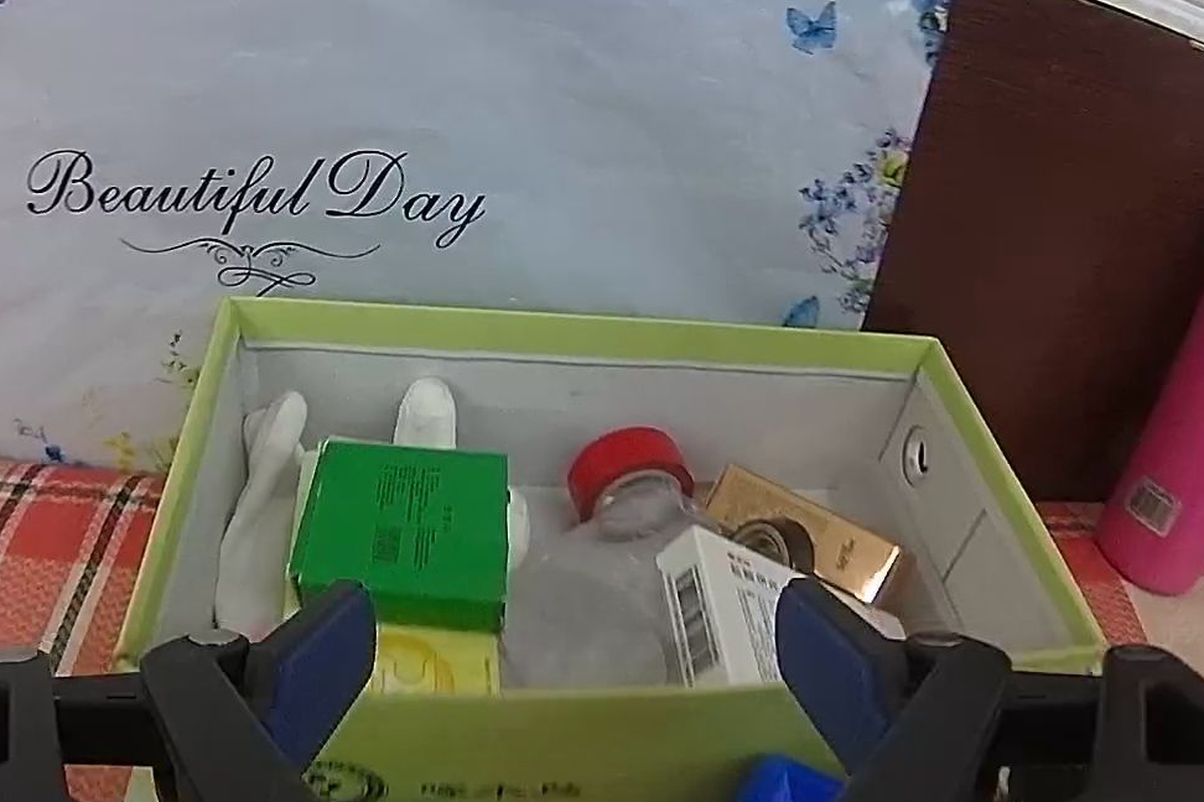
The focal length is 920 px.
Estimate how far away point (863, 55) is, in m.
0.296
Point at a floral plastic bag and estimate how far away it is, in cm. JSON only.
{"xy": [341, 92], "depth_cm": 29.0}
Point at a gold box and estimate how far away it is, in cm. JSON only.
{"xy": [818, 537], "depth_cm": 33.0}
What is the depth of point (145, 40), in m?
0.270
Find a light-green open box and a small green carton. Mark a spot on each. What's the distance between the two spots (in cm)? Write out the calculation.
Light-green open box: at (576, 333), depth ~ 33.7 cm
Small green carton: at (403, 537), depth ~ 27.1 cm
Gap in the image plane ~ 8.3 cm
Depth gap = 33.7 - 27.1 = 6.6 cm
Distance = sqrt(gap in the image plane**2 + depth gap**2) = sqrt(8.3**2 + 6.6**2) = 10.6 cm
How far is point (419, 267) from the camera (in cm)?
33.1
